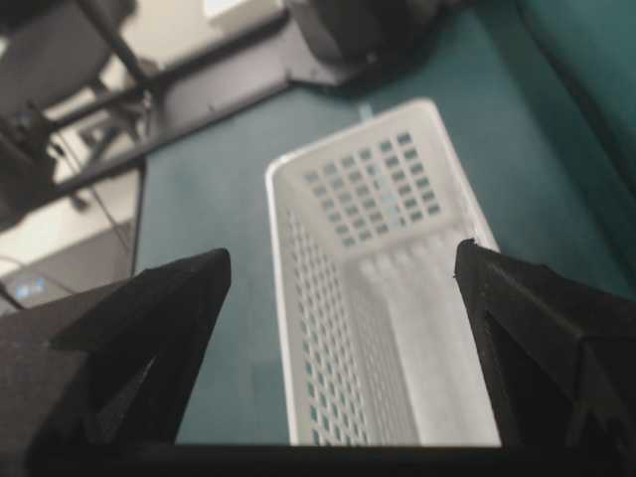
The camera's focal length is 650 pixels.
Is the surface at (228, 107) in excess of 30 cm from the lens? True or false?
true
If I'm looking through this camera, how far away is the surface at (359, 102) in centimetres? Just the number.
67
So how far away from us is the surface at (511, 156) in this picture in centimetres? Just the number.
55
I'm checking: the surface at (324, 382) further than 18 cm from the camera? True or false?
true
